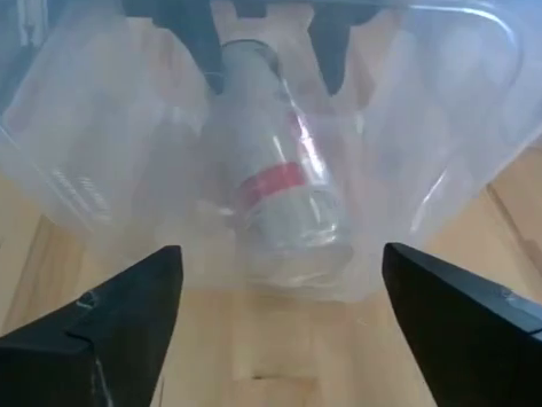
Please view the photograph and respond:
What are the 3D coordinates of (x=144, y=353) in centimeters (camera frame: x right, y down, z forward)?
(-2.7, 3.2, 7.8)

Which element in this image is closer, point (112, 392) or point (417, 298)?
point (112, 392)

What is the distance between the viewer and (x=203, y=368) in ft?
0.61

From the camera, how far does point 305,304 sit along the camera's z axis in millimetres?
210

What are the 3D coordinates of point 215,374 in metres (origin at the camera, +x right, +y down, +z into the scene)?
(-0.027, 0.085, 0.184)

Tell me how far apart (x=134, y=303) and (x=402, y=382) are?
0.537 feet

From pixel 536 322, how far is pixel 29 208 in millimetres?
268

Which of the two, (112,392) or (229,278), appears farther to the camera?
(229,278)

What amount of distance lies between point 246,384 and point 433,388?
0.12 meters

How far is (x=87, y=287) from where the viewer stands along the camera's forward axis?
20.7 centimetres

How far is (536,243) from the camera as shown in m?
0.24

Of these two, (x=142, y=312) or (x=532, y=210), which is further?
(x=532, y=210)

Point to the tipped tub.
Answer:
[235,133]

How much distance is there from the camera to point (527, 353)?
60 millimetres

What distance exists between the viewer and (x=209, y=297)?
0.684ft

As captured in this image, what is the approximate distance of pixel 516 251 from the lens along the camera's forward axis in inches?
9.47

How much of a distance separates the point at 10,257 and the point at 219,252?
4.91 inches

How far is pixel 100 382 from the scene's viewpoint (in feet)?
0.20
